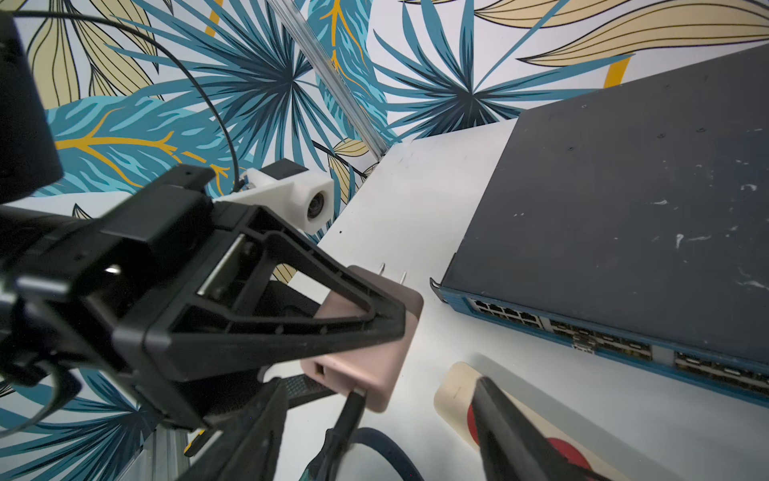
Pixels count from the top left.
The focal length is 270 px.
Lining my fingers up with the pinkish-beige plug adapter takes a sideways move of 0.5 cm left.
In the end effector frame, the vertical misalignment between the approach axis and the pinkish-beige plug adapter is 0.2 cm up.
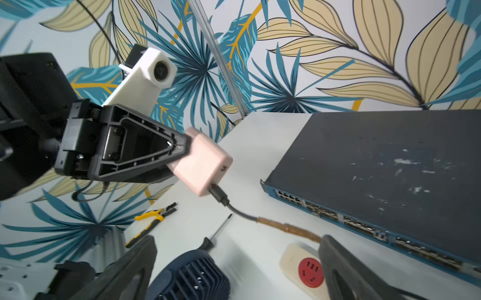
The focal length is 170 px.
Lining my fingers up with the pink plug block takes a sideways move of 2.9 cm left.
In the end effector frame, the vertical misalignment between the approach axis and the pink plug block is 1.2 cm up.
